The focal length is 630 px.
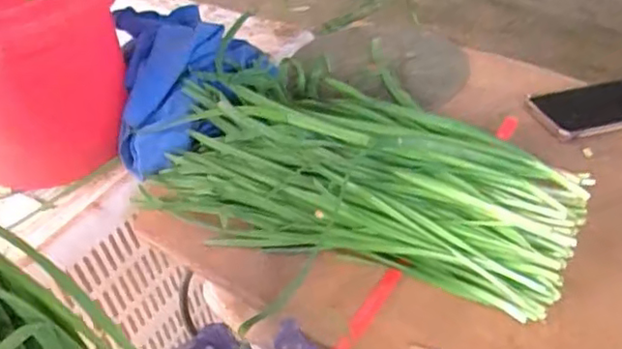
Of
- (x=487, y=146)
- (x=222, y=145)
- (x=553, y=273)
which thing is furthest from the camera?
(x=222, y=145)

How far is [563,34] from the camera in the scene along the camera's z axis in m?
1.620

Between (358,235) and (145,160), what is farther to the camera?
(145,160)

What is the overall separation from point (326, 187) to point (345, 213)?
0.036 m

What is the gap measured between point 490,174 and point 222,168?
0.240 meters

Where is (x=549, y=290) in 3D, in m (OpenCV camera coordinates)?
(0.179, 0.087, 0.469)

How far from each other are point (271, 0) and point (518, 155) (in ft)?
4.780

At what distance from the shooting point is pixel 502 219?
0.485m

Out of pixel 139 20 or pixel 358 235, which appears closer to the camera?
pixel 358 235

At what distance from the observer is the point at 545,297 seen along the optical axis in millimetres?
469

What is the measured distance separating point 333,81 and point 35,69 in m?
0.291

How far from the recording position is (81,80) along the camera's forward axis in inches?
23.69

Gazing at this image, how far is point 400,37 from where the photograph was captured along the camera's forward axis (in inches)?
31.96

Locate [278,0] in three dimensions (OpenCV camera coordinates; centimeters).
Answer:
(-9.7, -51.7, 186.5)

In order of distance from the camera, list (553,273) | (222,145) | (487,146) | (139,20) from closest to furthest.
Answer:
1. (553,273)
2. (487,146)
3. (222,145)
4. (139,20)

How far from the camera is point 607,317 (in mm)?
459

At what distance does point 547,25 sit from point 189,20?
49.51 inches

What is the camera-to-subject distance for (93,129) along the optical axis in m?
0.644

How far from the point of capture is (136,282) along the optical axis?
67.0 cm

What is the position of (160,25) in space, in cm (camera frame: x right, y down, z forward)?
(-17.1, -16.9, 71.4)

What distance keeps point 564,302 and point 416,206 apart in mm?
132

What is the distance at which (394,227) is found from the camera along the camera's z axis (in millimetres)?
505

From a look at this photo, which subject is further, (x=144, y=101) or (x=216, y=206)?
(x=144, y=101)
